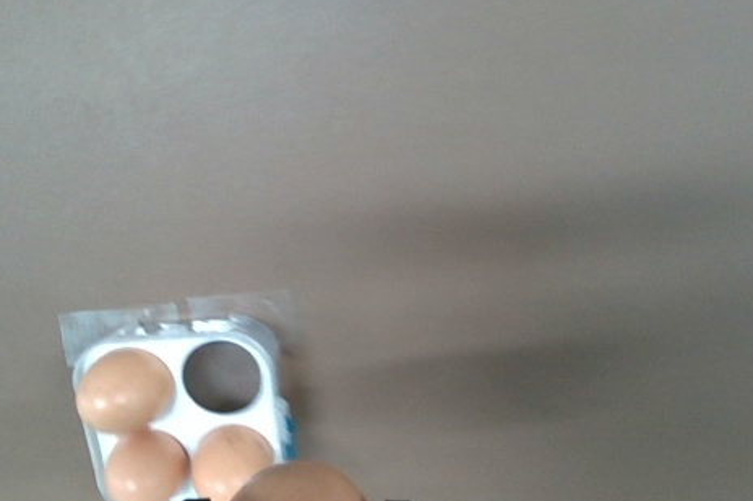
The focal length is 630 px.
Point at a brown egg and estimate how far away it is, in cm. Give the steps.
Position in the image: (127, 389)
Edge pixels: (78, 390), (174, 390)
Size in pixels = 174 − 78 = 96 px
True size ≈ 4.5 cm
Depth = focal length × true size ÷ size in pixels = 630 × 4.5 ÷ 96 = 29.5 cm
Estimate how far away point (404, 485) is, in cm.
36.1
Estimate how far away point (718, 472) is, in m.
0.348
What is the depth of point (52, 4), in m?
0.299
